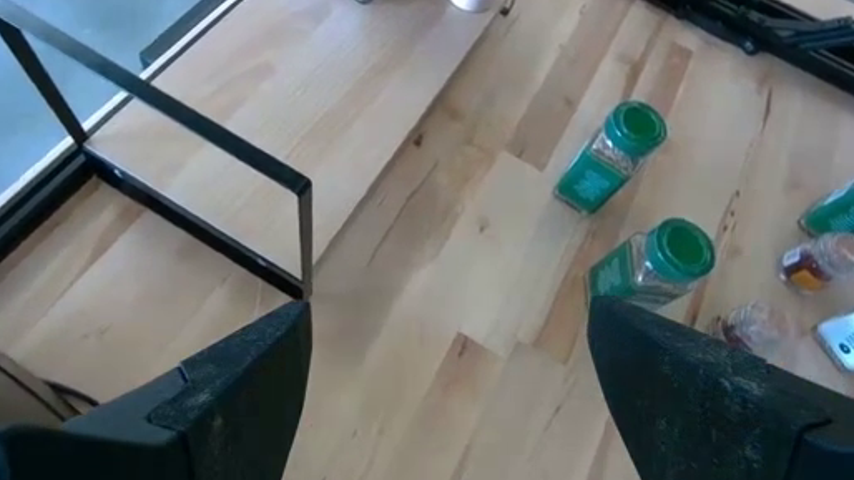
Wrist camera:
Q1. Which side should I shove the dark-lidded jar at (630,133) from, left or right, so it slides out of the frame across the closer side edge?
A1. Left

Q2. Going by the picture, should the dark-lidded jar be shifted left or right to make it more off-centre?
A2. Right

